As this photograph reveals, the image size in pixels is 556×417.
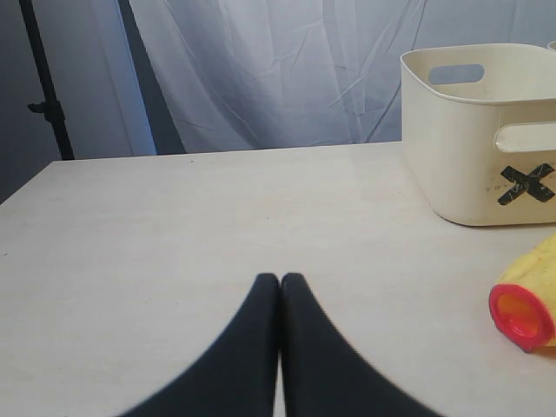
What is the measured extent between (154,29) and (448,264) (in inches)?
28.82

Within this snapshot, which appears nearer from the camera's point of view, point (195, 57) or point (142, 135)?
point (195, 57)

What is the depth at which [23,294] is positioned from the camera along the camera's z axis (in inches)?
16.90

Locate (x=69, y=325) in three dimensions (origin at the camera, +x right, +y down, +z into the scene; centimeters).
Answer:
(-18.5, 12.2, 38.7)

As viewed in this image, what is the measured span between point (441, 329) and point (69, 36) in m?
0.944

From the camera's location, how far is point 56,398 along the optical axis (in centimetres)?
32.2

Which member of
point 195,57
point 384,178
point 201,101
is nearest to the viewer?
point 384,178

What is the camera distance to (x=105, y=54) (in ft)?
3.123

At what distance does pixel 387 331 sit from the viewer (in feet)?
1.151

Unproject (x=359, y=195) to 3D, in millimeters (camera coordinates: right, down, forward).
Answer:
(104, 9, 540)

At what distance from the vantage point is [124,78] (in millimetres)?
978

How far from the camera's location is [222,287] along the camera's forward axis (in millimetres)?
413

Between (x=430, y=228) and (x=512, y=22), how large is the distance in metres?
0.459

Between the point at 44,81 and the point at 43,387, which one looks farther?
the point at 44,81

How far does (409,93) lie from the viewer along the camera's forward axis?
52.7cm

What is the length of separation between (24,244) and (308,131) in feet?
1.745

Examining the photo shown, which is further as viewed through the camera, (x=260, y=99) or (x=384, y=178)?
(x=260, y=99)

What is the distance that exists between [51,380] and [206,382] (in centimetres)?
33.8

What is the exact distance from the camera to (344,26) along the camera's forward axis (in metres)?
0.738

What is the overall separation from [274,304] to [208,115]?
87.6cm

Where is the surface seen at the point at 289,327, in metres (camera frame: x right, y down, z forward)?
(0.003, 0.028, 0.087)

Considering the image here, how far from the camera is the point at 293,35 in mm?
761

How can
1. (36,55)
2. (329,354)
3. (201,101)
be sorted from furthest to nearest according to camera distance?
(201,101) > (36,55) > (329,354)
